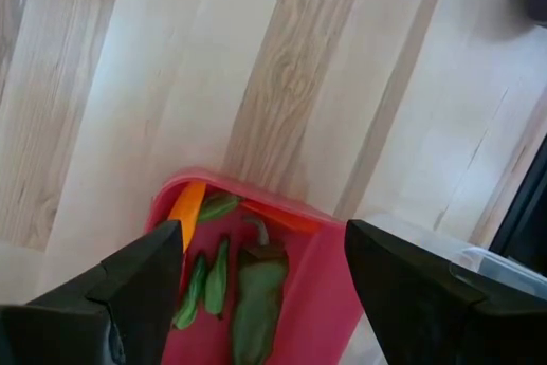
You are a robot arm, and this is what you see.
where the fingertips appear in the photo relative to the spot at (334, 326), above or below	Above.
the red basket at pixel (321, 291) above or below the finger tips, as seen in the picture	Below.
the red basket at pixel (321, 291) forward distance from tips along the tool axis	83 millimetres.
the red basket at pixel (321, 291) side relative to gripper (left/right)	Right.
